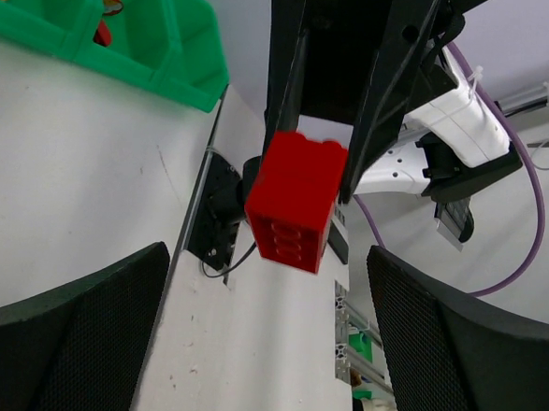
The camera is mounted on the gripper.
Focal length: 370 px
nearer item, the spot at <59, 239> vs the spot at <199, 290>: spot at <59, 239>
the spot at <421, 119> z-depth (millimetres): 370
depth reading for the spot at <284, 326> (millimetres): 693
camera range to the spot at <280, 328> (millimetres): 676
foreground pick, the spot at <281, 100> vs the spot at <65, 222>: spot at <281, 100>
